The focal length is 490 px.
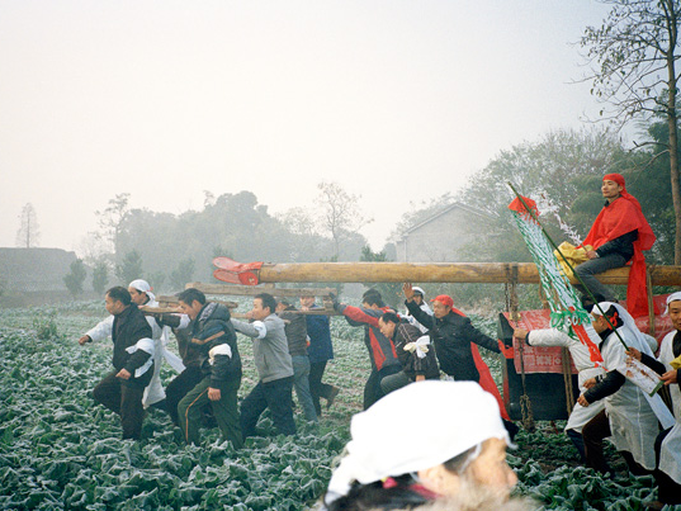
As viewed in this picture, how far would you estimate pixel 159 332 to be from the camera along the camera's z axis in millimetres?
6936

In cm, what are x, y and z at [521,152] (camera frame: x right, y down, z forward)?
(1087, -616, 2982)

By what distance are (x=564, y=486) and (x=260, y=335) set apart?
375 cm

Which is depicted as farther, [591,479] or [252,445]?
[252,445]

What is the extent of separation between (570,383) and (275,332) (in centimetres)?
365

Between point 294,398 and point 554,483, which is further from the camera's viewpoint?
point 294,398

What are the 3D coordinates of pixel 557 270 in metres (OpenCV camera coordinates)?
(1.79, 0.13, 4.11)

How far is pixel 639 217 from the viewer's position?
17.8ft

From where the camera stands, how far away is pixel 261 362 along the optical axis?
6.44m

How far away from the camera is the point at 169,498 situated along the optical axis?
4614mm

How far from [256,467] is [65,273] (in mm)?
28835

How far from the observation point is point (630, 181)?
16627mm

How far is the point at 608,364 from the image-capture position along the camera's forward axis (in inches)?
177

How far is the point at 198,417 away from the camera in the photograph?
19.7 feet

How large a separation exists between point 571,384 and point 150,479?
470 cm

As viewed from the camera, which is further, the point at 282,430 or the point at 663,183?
the point at 663,183

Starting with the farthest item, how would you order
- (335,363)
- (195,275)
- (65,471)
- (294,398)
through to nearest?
(195,275), (335,363), (294,398), (65,471)

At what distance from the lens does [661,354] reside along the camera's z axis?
462 centimetres

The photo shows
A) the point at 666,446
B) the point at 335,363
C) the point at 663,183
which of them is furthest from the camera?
the point at 663,183

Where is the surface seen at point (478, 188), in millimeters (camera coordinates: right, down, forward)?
(9119, -4434, 32792)

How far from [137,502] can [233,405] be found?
1.62 meters

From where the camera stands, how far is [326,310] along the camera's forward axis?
7.39 meters

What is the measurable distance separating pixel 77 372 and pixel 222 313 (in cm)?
479
